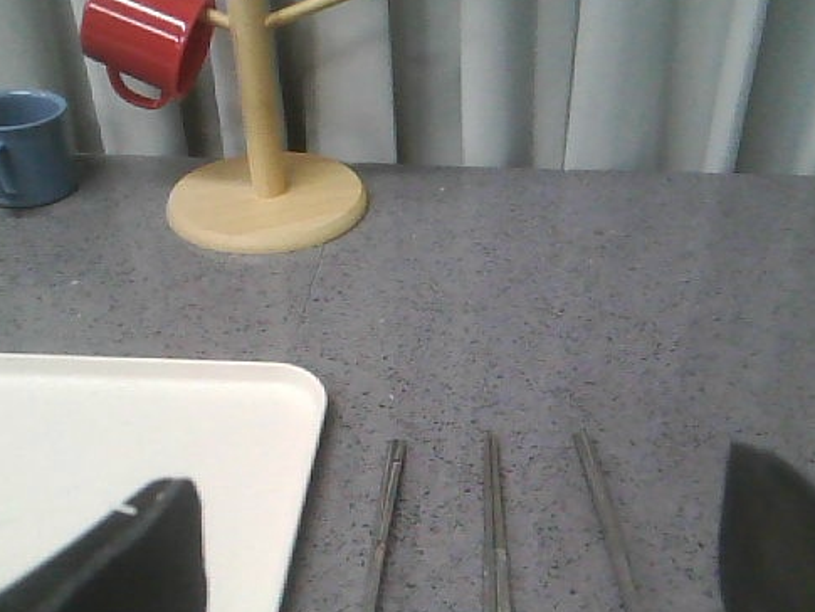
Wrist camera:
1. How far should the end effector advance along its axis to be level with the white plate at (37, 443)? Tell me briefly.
27.0 cm forward.
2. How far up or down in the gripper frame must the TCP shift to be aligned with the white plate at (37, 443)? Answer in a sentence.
It's 14.2 cm down in the gripper's frame.
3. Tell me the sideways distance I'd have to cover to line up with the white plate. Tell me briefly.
About 21.4 cm to the left, I think.
